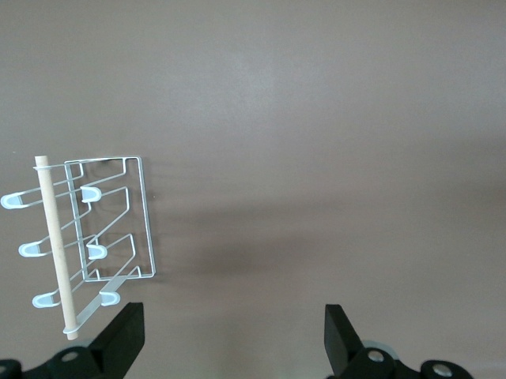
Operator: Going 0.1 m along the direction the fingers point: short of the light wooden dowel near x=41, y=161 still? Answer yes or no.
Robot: yes
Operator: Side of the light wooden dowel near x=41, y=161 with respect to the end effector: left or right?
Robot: left
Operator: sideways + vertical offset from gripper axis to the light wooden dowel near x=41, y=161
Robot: left 0.251 m and up 0.082 m
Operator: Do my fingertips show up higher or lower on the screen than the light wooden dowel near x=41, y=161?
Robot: lower
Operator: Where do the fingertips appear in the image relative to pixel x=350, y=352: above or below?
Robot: above
